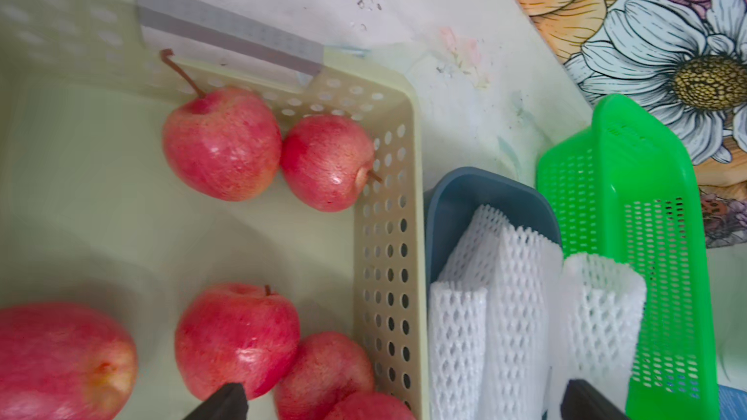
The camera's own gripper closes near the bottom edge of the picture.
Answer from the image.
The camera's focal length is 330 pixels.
**Teleop here — fingers closer to the bare red apple at (42, 361) or the dark blue bin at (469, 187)? Reply in plain English.**
Closer one's the bare red apple.

